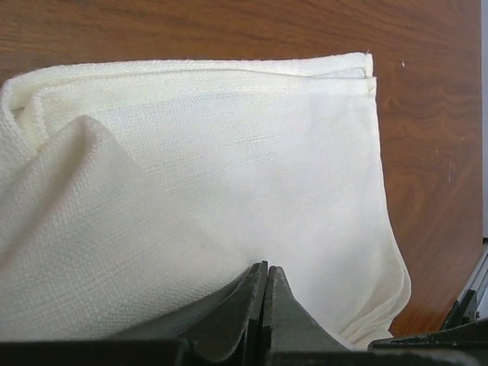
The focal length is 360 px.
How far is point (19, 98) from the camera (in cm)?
8.8
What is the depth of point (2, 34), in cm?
8.7
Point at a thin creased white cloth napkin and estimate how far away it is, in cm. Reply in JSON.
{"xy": [142, 179], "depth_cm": 11.6}
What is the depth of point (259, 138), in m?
0.159
